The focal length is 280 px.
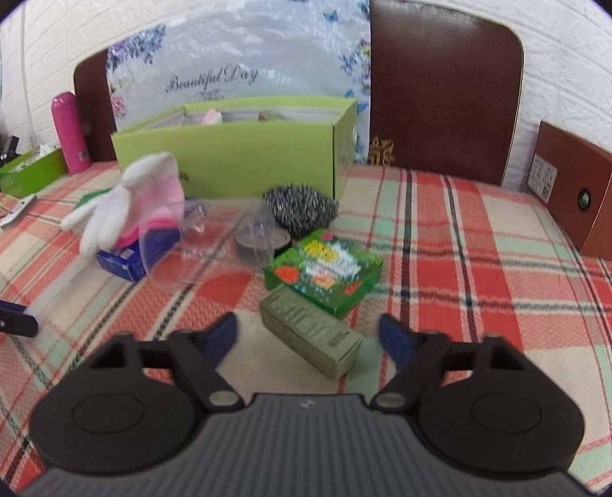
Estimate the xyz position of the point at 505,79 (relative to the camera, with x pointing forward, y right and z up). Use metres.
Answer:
(0.256, 0.263, 0.222)

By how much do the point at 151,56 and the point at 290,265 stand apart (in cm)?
44.9

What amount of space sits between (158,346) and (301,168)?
0.195 metres

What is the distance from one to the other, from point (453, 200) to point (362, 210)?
0.358 ft

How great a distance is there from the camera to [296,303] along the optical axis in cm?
16.3

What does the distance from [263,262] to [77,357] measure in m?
0.156

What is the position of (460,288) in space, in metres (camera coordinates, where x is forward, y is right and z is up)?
(0.192, 0.117, -0.031)

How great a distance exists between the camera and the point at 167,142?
258mm

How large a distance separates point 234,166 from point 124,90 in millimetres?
377

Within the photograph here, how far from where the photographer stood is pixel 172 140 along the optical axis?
0.254m

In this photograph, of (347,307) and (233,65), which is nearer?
(347,307)

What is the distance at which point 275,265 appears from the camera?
192 millimetres

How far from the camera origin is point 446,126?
0.324 meters

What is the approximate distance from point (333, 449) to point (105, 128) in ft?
2.193

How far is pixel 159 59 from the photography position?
0.350 meters

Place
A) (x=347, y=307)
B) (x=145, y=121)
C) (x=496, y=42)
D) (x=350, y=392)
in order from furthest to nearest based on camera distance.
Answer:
(x=145, y=121)
(x=496, y=42)
(x=347, y=307)
(x=350, y=392)

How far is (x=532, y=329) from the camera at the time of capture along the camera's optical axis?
0.505 feet

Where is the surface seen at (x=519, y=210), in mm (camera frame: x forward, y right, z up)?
(270, 255, 44)

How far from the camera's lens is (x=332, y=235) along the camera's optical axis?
0.712 feet

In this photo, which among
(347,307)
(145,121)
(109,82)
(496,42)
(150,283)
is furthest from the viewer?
(109,82)

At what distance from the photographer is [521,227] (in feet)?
0.801

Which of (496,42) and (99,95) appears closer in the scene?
(496,42)
